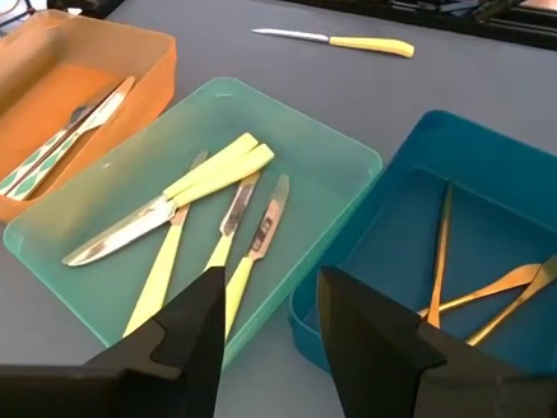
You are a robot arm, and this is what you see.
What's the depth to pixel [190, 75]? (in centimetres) Depth: 51.0 centimetres.
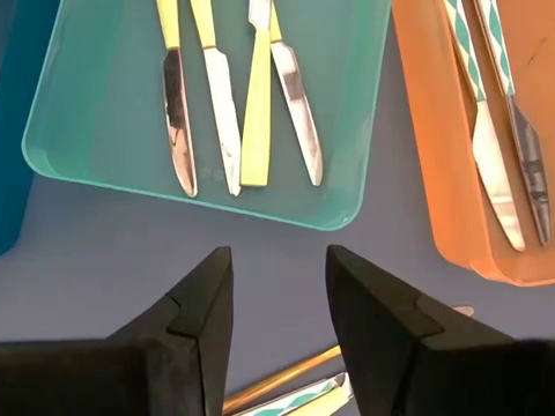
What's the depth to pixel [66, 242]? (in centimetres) Depth: 24.6 centimetres.
